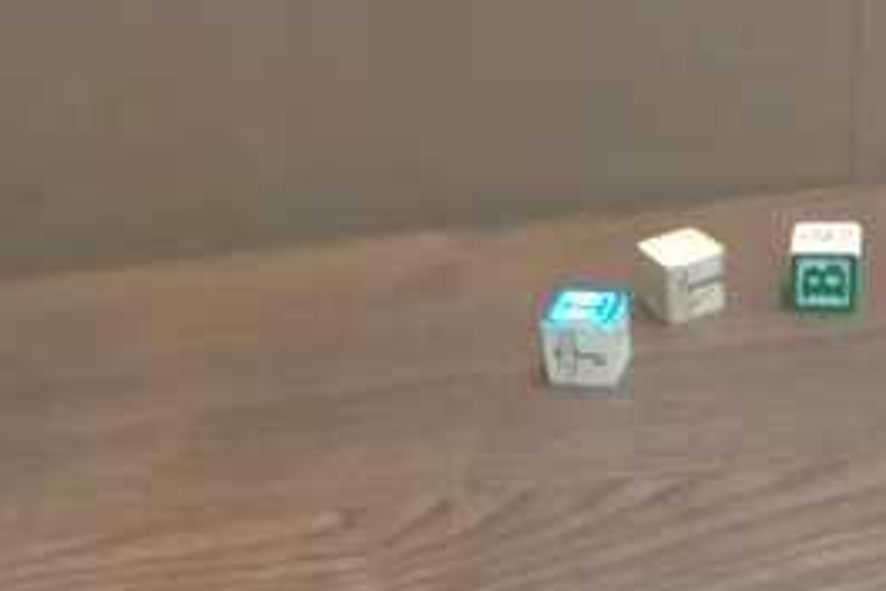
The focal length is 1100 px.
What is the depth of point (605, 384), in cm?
46.4
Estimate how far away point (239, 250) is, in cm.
66.5
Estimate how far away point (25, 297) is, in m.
0.61
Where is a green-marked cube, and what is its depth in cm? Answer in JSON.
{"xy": [823, 240], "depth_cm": 49.4}
